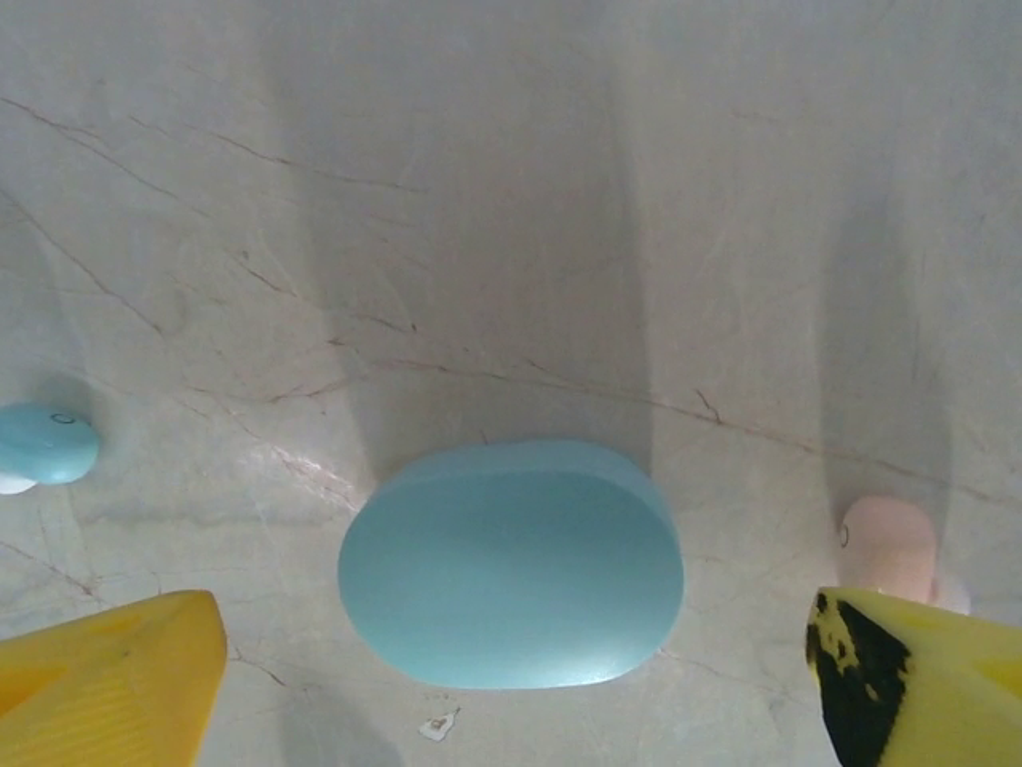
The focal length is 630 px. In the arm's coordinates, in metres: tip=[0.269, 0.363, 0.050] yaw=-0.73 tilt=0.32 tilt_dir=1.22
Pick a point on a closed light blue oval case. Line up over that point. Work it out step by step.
Closed light blue oval case: at (511, 563)
Where the gripper would land: (521, 588)
Error right in the picture: about -0.001 m
Error up in the picture: about 0.004 m
Picture right, in the arm's axes = (cos(yaw), sin(yaw)) = (cos(-0.73), sin(-0.73)) = (0.745, -0.667)
Picture up, in the arm's axes = (-sin(yaw), cos(yaw)) = (0.667, 0.745)
Move = error right * picture right + error up * picture up = -0.001 * (0.745, -0.667) + 0.004 * (0.667, 0.745) = (0.002, 0.004) m
Target = tip + move = (0.269, 0.363) + (0.002, 0.004) = (0.271, 0.367) m
Length of the move = sqrt(0.002^2 + 0.004^2) = 0.004 m
Lined up to begin with (within 0.02 m)? 0.004 < 0.02, so yes
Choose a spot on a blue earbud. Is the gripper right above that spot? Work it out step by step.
Blue earbud: at (47, 443)
Where the gripper would land: (521, 588)
Error right in the picture: about -0.100 m
Error up in the picture: about 0.018 m
Picture right, in the arm's axes = (cos(yaw), sin(yaw)) = (cos(-0.73), sin(-0.73)) = (0.745, -0.667)
Picture up, in the arm's axes = (-sin(yaw), cos(yaw)) = (0.667, 0.745)
Move = error right * picture right + error up * picture up = -0.100 * (0.745, -0.667) + 0.018 * (0.667, 0.745) = (-0.062, 0.080) m
Target = tip + move = (0.269, 0.363) + (-0.062, 0.080) = (0.207, 0.443) m
Length of the move = sqrt((-0.062)^2 + 0.080^2) = 0.101 m
Lined up (within 0.02 m)? 0.101 >= 0.02, so no
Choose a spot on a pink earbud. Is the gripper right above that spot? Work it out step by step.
Pink earbud: at (890, 548)
Where the gripper would land: (521, 588)
Error right in the picture: about 0.067 m
Error up in the picture: about 0.001 m
Picture right, in the arm's axes = (cos(yaw), sin(yaw)) = (cos(-0.73), sin(-0.73)) = (0.745, -0.667)
Picture up, in the arm's axes = (-sin(yaw), cos(yaw)) = (0.667, 0.745)
Move = error right * picture right + error up * picture up = 0.067 * (0.745, -0.667) + 0.001 * (0.667, 0.745) = (0.051, -0.044) m
Target = tip + move = (0.269, 0.363) + (0.051, -0.044) = (0.320, 0.319) m
Length of the move = sqrt(0.051^2 + (-0.044)^2) = 0.067 m
Lined up (within 0.02 m)? 0.067 >= 0.02, so no
